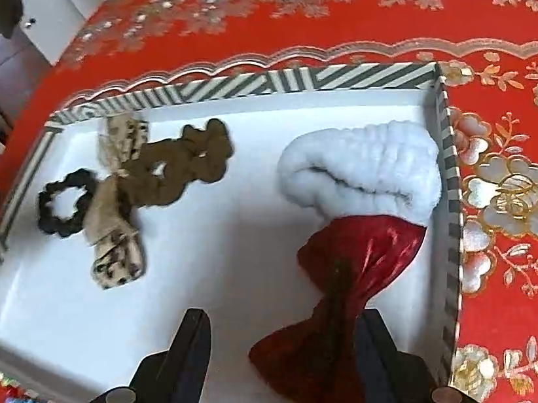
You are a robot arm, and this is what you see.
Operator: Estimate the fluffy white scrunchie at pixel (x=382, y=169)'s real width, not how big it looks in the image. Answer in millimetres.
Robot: I'd put it at 44 mm.
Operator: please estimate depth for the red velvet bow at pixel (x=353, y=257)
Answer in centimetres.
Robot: The red velvet bow at pixel (x=353, y=257) sits about 18.9 cm away.
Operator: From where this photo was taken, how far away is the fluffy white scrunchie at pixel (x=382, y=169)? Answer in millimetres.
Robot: 190 mm, roughly.
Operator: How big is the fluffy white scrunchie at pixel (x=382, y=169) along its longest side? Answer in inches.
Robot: Estimated 3.2 in.
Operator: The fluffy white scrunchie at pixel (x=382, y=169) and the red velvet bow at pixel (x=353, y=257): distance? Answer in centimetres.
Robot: roughly 4.5 cm
